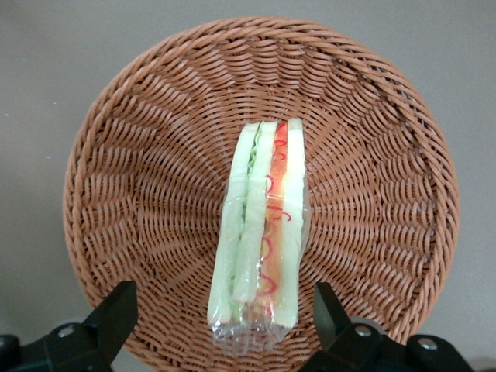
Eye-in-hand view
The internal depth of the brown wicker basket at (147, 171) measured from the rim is 4.8 centimetres.
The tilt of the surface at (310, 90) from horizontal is 56°.
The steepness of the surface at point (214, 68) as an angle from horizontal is 59°.
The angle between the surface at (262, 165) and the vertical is 46°.
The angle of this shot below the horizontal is 82°.
